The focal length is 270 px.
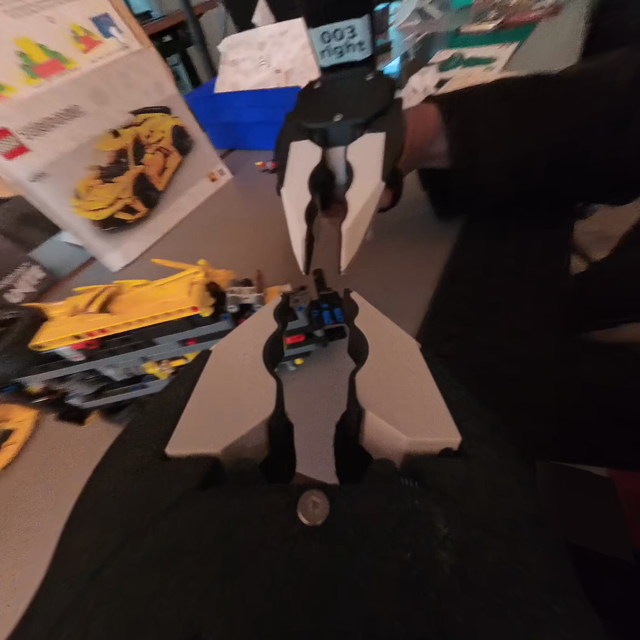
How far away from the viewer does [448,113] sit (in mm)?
244

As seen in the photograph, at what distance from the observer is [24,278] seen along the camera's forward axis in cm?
37.8

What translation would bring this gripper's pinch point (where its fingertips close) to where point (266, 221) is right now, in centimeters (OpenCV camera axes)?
(-8.0, -13.3, 25.0)

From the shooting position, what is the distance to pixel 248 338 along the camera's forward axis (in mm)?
99

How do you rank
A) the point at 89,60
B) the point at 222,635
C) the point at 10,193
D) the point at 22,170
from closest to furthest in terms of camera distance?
the point at 222,635
the point at 22,170
the point at 10,193
the point at 89,60

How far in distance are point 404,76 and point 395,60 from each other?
0.158m

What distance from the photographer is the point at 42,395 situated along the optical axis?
0.200 metres

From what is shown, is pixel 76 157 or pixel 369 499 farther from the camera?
pixel 76 157

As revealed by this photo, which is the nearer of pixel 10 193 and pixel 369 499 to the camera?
pixel 369 499

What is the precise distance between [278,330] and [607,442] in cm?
25.1

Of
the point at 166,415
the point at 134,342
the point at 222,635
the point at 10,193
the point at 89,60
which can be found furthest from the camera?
the point at 89,60

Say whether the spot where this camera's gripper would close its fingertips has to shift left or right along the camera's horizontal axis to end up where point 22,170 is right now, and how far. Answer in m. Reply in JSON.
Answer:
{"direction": "left", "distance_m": 0.338}

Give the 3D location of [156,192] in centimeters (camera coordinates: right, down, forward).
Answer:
(-25.4, -19.9, 41.8)

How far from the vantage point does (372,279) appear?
297 millimetres

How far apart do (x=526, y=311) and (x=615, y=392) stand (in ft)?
0.256

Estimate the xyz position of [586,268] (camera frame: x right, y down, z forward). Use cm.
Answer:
(24.2, -4.6, 24.3)

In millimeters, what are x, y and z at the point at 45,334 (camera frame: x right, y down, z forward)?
(-170, 9, 166)

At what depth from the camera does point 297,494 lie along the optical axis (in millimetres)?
51

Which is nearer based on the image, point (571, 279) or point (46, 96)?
point (571, 279)

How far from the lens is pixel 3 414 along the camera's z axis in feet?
0.899

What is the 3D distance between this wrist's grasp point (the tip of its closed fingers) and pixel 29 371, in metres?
0.199

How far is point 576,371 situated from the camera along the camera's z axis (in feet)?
0.666

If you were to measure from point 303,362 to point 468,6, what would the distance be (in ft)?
4.548

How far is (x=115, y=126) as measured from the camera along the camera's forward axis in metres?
0.365

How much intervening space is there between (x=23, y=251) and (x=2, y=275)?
41 mm

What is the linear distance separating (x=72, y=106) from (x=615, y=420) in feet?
2.045

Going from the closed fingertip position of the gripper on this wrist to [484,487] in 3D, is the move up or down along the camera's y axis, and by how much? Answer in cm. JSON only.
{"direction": "down", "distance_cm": 4.9}
